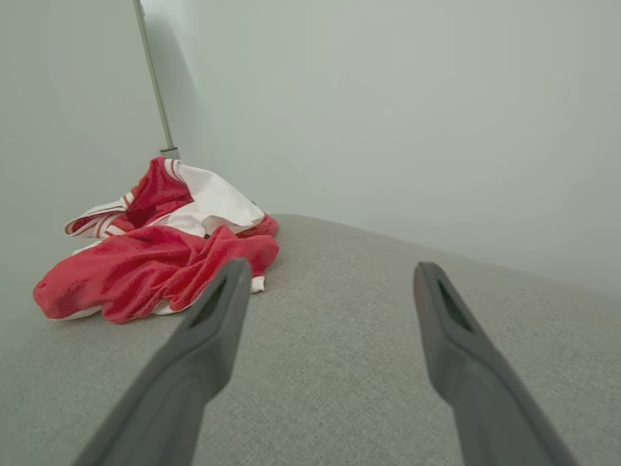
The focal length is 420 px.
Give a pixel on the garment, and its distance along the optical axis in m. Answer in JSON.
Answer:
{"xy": [159, 247], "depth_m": 0.396}

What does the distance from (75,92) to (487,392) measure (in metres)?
1.047

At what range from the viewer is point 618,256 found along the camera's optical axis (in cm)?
52.4

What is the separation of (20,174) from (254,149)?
19.20 inches

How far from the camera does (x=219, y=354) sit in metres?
0.088

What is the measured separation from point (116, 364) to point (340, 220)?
24.45 inches

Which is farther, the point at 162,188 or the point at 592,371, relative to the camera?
the point at 162,188

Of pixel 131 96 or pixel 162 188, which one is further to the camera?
pixel 131 96

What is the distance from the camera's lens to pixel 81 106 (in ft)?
3.024

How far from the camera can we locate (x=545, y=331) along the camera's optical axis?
0.960 feet

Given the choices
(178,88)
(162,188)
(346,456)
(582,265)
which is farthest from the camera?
(178,88)

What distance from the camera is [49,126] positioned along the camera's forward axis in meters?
0.890

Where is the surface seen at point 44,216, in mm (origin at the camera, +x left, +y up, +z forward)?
(575, 35, 923)

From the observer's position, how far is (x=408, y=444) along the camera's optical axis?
0.222 meters

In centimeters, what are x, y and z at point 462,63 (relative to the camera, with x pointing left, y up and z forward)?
(-21.8, 24.4, 57.7)

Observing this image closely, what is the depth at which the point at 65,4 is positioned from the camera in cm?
85.1

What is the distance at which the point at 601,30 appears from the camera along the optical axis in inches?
17.52

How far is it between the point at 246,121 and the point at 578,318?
0.858m
